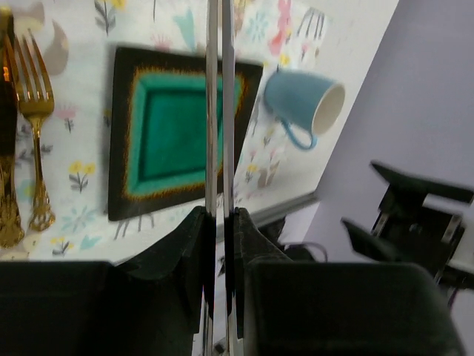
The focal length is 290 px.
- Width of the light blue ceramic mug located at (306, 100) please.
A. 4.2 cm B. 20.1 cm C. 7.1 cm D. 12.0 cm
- D. 12.0 cm
